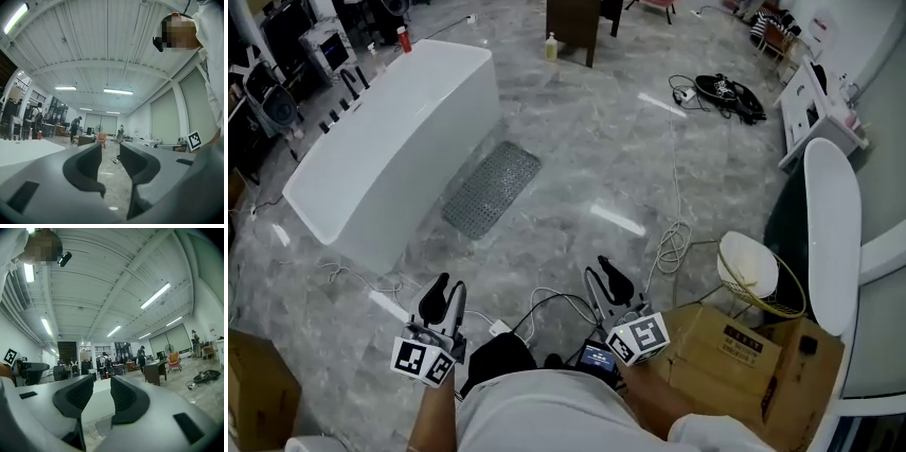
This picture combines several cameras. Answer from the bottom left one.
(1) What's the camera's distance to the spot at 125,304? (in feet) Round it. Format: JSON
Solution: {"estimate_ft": 7}
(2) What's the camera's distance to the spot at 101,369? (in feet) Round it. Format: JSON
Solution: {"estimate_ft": 13}
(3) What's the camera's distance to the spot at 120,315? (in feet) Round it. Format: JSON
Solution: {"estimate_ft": 9}
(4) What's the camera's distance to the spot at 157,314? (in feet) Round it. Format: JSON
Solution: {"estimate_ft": 10}
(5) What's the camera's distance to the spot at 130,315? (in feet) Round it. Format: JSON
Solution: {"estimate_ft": 10}
